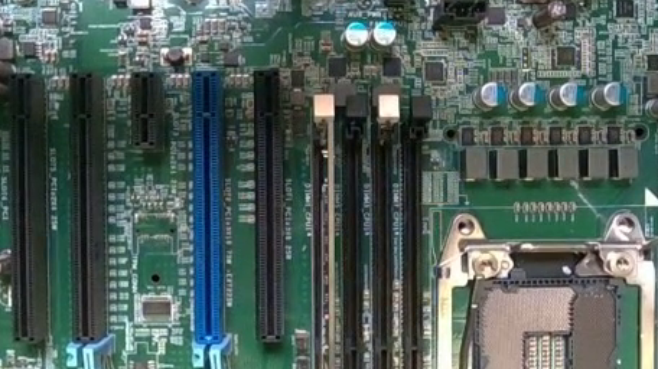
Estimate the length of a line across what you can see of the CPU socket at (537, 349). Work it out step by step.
True size ≈ 7.7 cm
Endpoints: (436, 349), (655, 349)
Apparent size = 655 - 436 = 219 px
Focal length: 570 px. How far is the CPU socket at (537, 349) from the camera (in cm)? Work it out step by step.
Distance = focal length · true size / apparent size = 570 · 7.7 / 219 = 20.0 cm
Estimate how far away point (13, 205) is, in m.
0.191
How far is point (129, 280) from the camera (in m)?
0.197
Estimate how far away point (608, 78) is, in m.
0.197
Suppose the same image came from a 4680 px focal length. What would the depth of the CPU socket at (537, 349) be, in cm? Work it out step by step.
Distance = focal length · true size / apparent size = 4680 · 7.7 / 219 = 164.5 cm
